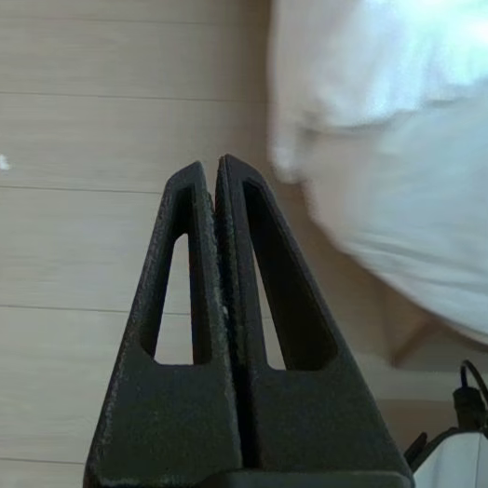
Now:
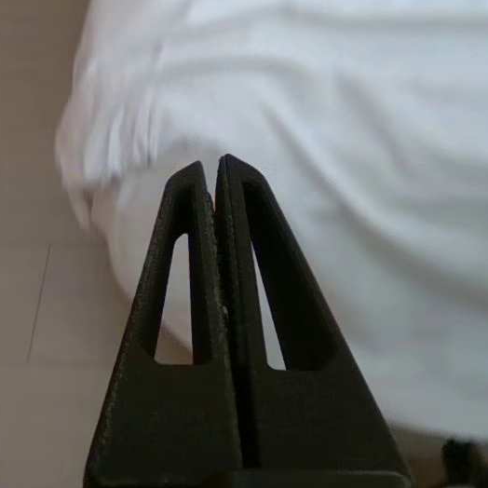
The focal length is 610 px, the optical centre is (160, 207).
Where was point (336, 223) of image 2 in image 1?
out of view
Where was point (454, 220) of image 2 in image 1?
out of view
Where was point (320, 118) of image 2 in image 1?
out of view
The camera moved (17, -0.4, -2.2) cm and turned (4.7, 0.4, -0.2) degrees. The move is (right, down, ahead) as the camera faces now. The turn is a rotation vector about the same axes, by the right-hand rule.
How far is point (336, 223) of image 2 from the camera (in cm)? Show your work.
Match in image 1: out of view, so can't triangulate
Estimated depth ≈ 37.9 cm
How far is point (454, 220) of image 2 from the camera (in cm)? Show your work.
Match in image 1: out of view, so can't triangulate
Estimated depth ≈ 37.1 cm
